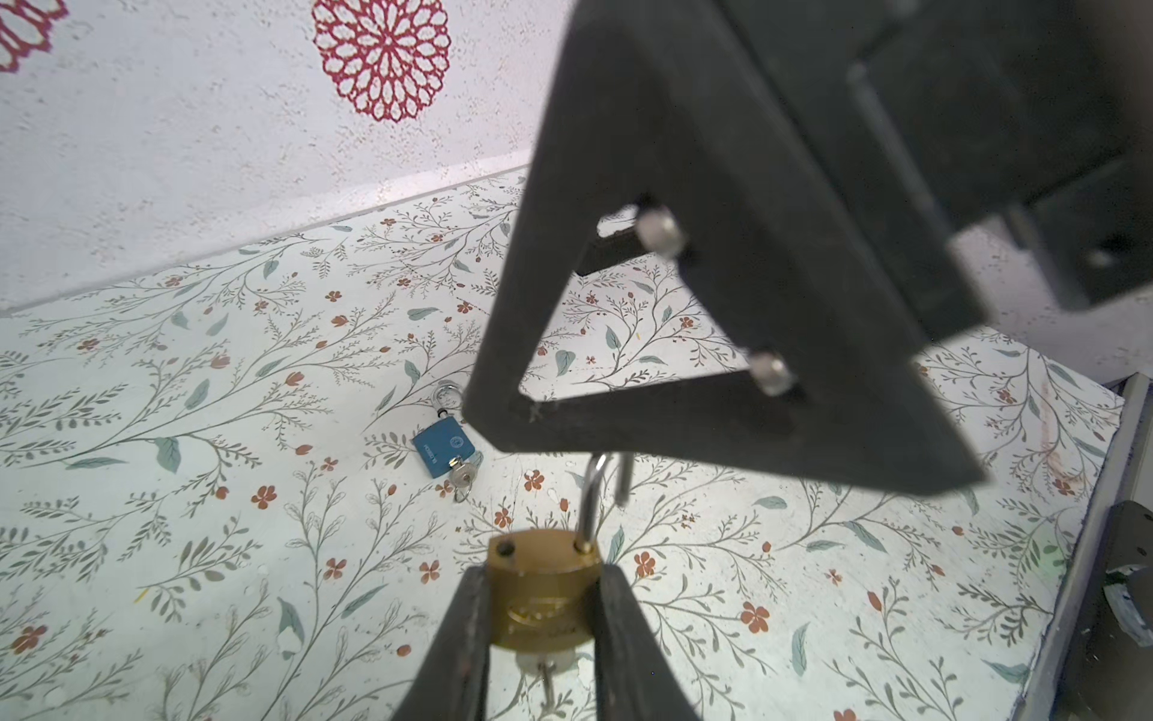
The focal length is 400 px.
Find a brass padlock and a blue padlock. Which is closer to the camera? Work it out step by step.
Brass padlock: at (538, 614), depth ≈ 7.6 cm
Blue padlock: at (444, 451), depth ≈ 31.2 cm
Comparison: 7.6 < 31.2
Closer: brass padlock
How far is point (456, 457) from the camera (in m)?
0.31
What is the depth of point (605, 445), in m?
0.08
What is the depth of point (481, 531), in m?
0.29
